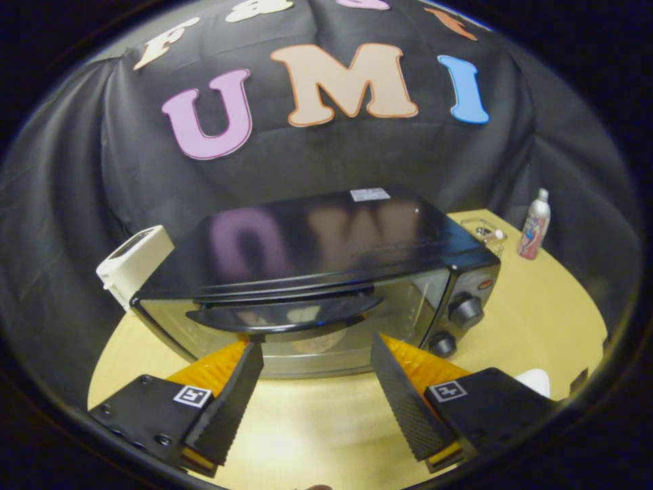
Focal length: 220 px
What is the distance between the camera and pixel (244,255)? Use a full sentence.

Pixel (244,255) sits 18.0 centimetres from the camera.

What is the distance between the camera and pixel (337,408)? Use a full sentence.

Pixel (337,408) sits 19.6 centimetres from the camera.

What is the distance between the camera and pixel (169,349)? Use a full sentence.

Pixel (169,349) sits 27.8 centimetres from the camera.

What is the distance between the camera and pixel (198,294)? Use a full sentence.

Pixel (198,294) sits 13.8 centimetres from the camera.

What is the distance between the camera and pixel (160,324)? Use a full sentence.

Pixel (160,324) sits 15.4 centimetres from the camera.

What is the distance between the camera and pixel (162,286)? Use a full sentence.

Pixel (162,286) sits 15.2 centimetres from the camera.

